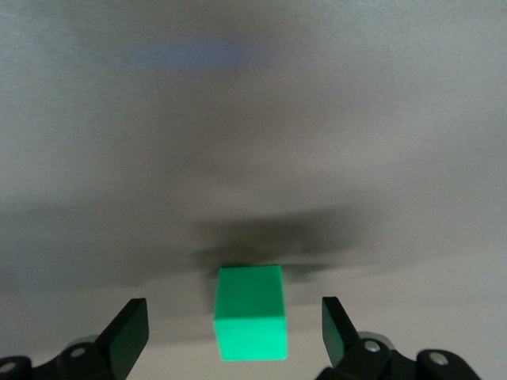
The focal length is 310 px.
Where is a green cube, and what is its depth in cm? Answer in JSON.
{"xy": [250, 324], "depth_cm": 15.1}
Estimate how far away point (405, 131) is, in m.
0.136
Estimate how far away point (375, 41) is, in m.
0.117
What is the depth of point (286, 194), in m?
0.153
